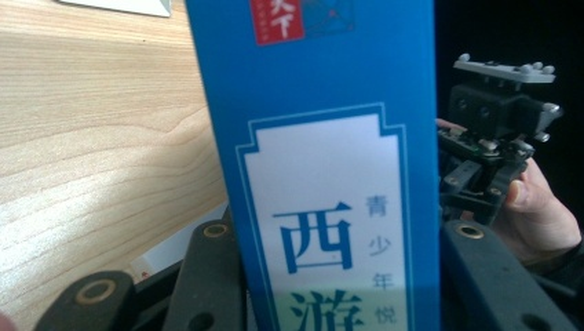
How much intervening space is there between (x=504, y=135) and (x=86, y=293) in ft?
0.775

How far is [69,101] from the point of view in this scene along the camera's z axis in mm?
149

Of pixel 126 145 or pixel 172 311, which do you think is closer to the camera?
pixel 172 311

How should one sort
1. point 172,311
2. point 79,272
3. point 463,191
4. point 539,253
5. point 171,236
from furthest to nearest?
point 539,253
point 463,191
point 171,236
point 79,272
point 172,311

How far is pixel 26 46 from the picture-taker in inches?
5.78

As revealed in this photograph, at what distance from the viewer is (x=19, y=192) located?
118mm

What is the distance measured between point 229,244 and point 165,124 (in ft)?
0.439

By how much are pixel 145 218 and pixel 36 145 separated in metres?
0.056

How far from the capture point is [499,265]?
64 millimetres

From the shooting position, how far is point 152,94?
0.188 metres

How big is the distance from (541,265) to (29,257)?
30.7 cm

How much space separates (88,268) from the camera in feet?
0.400

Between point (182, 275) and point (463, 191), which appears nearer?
point (182, 275)

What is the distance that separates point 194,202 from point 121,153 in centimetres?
4.6

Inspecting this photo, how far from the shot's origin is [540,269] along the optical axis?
223 mm

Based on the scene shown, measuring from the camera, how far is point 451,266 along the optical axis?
7.1 centimetres

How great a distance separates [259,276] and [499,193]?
0.164 m

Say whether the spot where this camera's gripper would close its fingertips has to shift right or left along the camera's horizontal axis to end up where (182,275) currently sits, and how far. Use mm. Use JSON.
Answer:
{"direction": "left", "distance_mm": 34}

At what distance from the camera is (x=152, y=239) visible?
14.6 cm

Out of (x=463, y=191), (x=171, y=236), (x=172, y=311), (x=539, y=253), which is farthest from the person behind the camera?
(x=539, y=253)

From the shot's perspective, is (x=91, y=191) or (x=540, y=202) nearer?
(x=91, y=191)

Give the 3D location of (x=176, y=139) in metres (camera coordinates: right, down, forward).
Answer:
(-0.071, -0.015, 0.185)

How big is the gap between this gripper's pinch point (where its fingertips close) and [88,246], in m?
0.102

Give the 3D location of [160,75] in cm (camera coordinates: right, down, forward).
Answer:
(-8.9, -6.1, 20.1)

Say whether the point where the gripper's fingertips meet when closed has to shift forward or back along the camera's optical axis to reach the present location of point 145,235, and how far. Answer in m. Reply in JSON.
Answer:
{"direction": "forward", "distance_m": 0.032}

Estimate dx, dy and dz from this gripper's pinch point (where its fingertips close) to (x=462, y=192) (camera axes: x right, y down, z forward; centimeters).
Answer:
(8.8, 0.9, 6.0)

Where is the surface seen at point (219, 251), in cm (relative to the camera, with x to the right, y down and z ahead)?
(-1.7, 2.1, 7.2)
